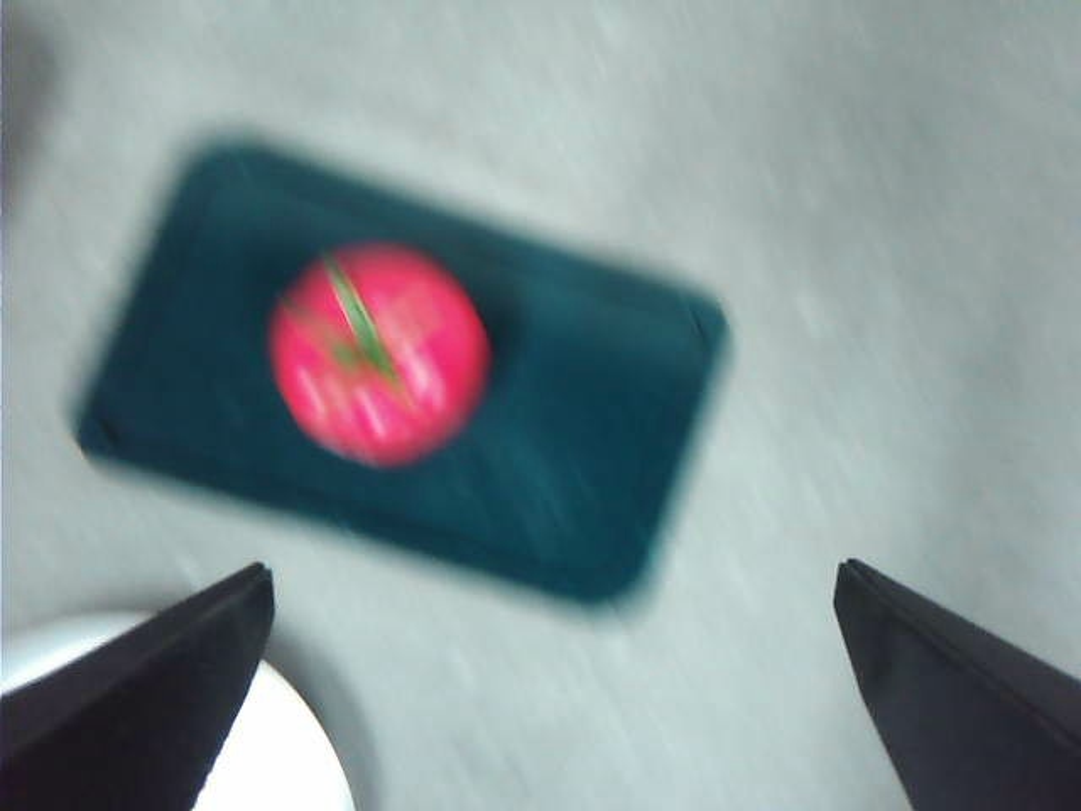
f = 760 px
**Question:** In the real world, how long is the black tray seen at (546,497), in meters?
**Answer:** 0.252

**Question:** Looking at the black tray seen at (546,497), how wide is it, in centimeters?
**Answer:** 14.9

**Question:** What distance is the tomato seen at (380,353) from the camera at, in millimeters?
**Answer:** 280

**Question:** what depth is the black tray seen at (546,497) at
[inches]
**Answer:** 13.7

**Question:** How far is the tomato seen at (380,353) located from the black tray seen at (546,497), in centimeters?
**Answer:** 10.9

